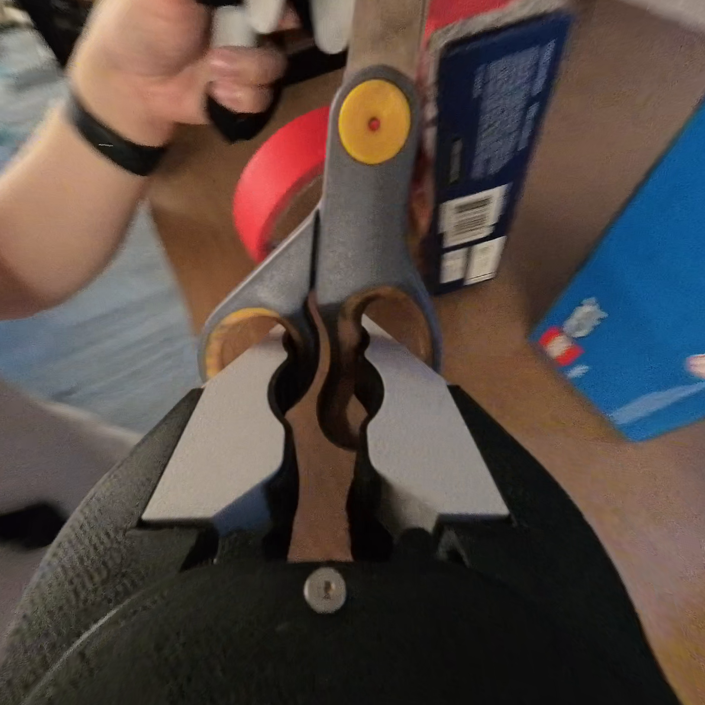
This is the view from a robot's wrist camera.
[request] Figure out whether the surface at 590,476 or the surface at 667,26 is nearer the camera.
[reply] The surface at 590,476
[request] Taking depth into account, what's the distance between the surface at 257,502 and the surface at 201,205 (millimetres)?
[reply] 297 millimeters
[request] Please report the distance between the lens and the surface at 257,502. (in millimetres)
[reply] 67 millimeters
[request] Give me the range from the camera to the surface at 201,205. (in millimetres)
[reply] 292 millimeters
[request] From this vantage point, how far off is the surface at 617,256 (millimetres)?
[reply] 150 millimeters
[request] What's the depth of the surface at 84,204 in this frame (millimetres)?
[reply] 257 millimeters
